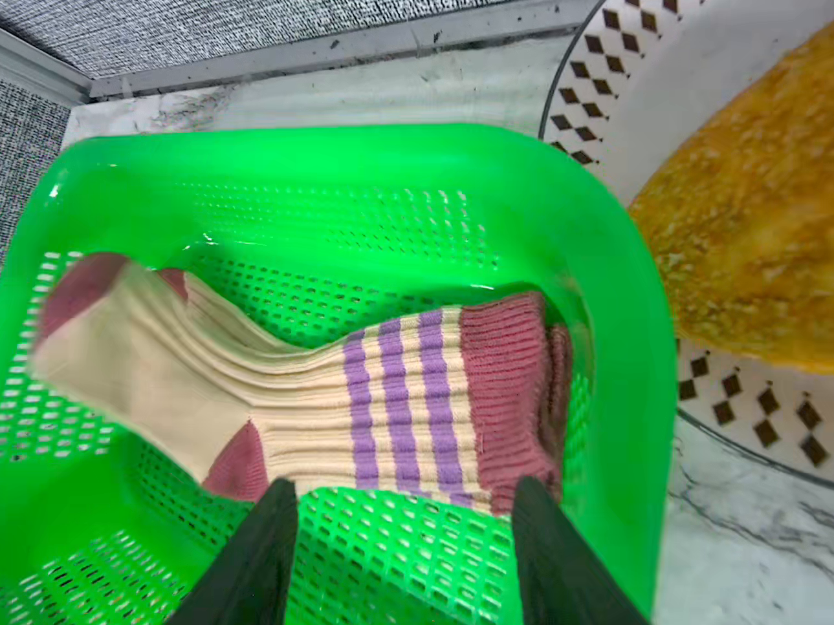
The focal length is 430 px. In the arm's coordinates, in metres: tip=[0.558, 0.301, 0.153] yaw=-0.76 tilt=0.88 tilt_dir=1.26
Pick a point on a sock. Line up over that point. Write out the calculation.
Sock: pixel (427, 407)
Going straight down, the gripper lands at: (518, 461)
Error right in the picture ≈ -0.041 m
Error up in the picture ≈ 0.019 m
Picture right, in the arm's axes = (cos(yaw), sin(yaw)) = (cos(-0.76), sin(-0.76)) = (0.725, -0.689)
Picture up, in the arm's axes = (-sin(yaw), cos(yaw)) = (0.689, 0.725)
Move = error right * picture right + error up * picture up = -0.041 * (0.725, -0.689) + 0.019 * (0.689, 0.725) = (-0.017, 0.042) m
New position = tip + move = (0.558, 0.301) + (-0.017, 0.042) = (0.541, 0.343) m
Distance to move = sqrt((-0.017)^2 + 0.042^2) = 0.045 m
Lined up already (within 0.02 m)? 0.045 >= 0.02, so no
